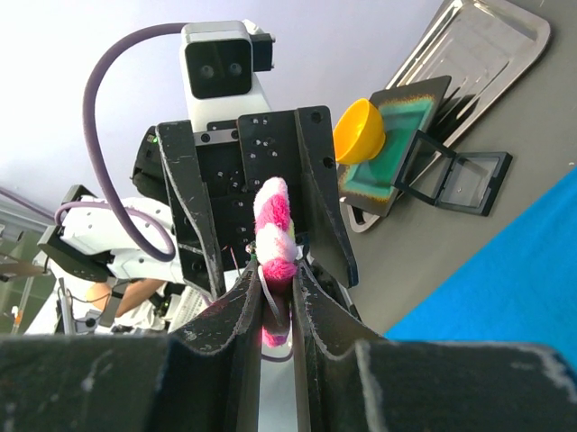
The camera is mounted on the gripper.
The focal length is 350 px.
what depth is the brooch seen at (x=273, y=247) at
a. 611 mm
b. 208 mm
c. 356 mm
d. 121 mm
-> d
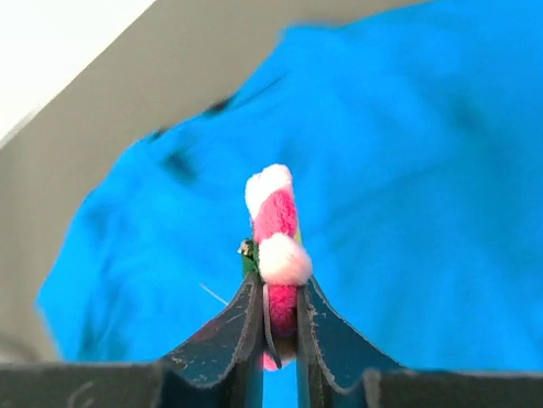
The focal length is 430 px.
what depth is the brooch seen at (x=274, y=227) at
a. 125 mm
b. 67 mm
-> a
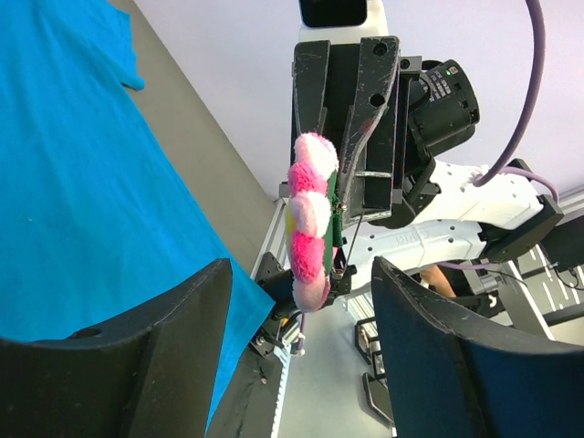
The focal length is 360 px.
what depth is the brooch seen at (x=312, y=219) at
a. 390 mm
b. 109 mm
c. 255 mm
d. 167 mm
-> b
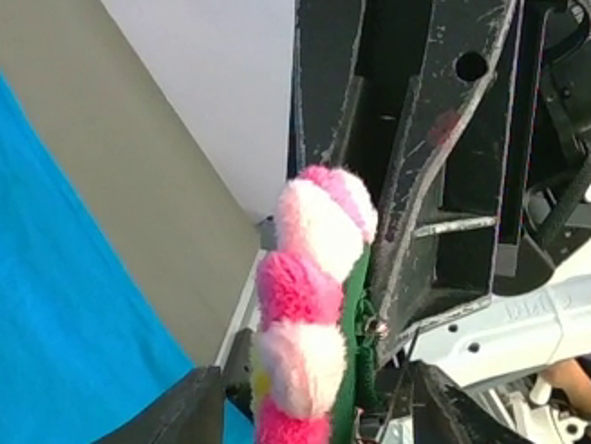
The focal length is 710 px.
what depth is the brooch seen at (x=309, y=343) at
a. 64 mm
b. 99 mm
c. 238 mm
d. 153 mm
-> b
